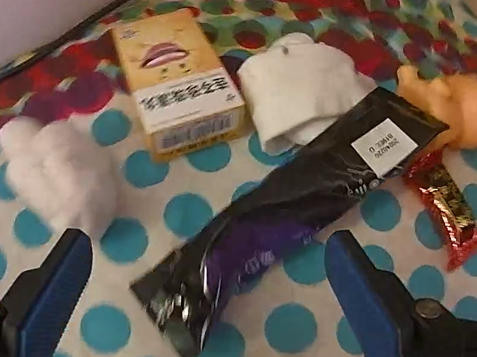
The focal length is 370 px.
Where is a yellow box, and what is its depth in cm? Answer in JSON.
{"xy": [175, 84], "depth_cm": 18.5}
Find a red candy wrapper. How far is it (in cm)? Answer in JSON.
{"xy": [450, 204], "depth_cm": 15.7}
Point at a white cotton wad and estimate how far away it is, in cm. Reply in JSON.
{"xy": [61, 168], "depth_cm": 15.1}
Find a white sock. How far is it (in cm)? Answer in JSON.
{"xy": [300, 93], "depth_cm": 17.5}
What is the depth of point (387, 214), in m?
0.17
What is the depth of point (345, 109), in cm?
17.6
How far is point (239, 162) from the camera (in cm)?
19.4
